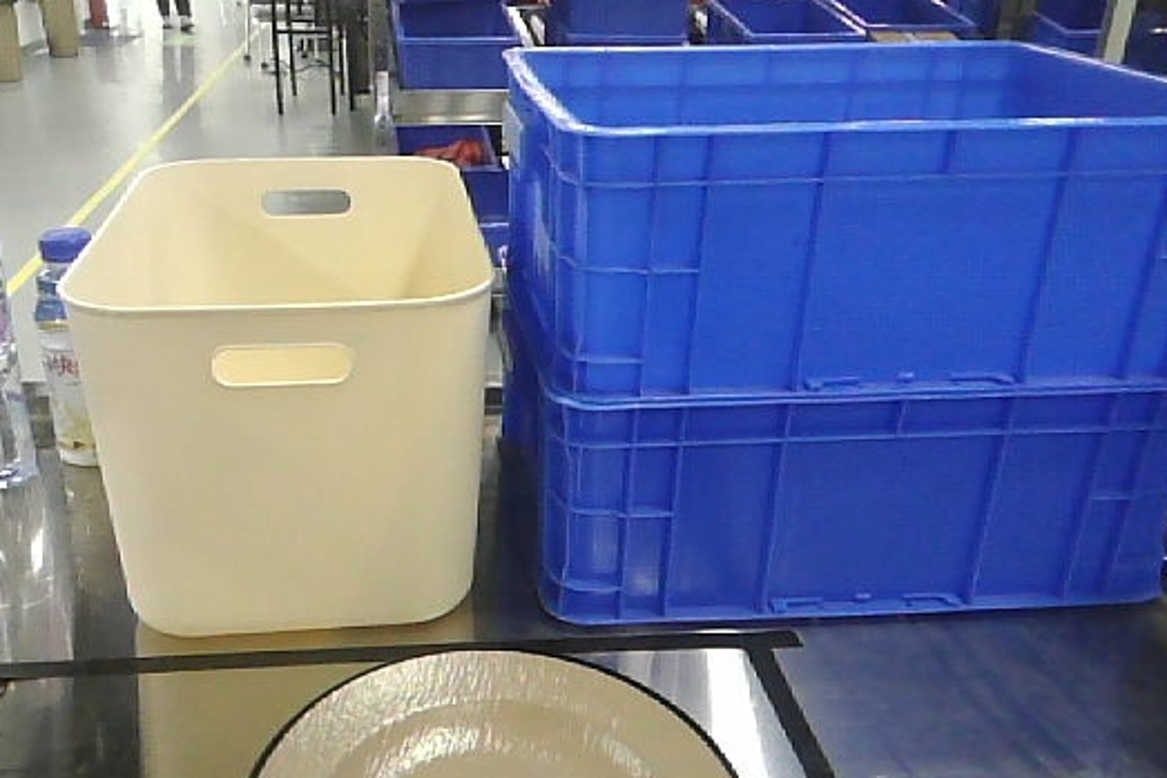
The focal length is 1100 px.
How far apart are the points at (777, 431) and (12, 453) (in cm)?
59.7
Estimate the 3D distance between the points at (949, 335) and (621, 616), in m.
0.27
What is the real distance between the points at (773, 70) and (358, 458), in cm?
49.3
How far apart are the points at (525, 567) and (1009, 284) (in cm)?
35.9
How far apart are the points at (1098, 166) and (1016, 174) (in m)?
0.04
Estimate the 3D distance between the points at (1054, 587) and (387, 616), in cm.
44.4
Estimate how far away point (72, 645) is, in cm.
71.7
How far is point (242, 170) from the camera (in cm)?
92.1
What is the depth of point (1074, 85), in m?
0.80
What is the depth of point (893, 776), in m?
0.60
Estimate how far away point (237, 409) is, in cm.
62.7
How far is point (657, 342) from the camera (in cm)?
63.8
